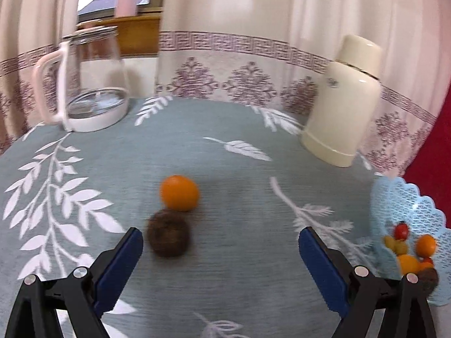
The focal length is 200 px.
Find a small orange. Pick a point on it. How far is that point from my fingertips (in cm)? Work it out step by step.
Where the fingertips would meet: pixel (218, 227), depth ≈ 13.1 cm
Small orange: pixel (179, 192), depth ≈ 20.0 cm
Forward = object depth − fingertip depth = 20.0 − 13.1 = 6.9 cm
Right of the fingertips ≈ -3.9 cm
Down from the fingertips ≈ -1.7 cm
Straight-line distance = √(forward² + right² + down²) = √(6.9² + (-3.9)² + (-1.7)²) = 8.1 cm
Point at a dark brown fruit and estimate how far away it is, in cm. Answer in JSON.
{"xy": [168, 231], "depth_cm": 16.6}
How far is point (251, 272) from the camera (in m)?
0.167
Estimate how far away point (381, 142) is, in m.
0.603
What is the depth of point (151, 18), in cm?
39.7
